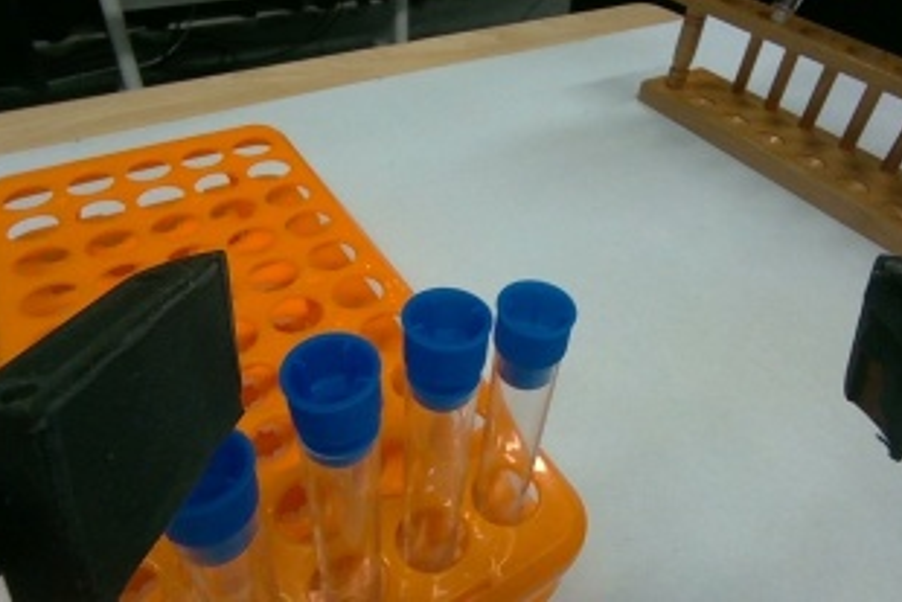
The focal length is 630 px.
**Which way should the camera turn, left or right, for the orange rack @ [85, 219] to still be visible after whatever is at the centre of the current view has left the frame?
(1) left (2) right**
1

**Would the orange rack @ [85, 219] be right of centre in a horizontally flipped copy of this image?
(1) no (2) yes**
2

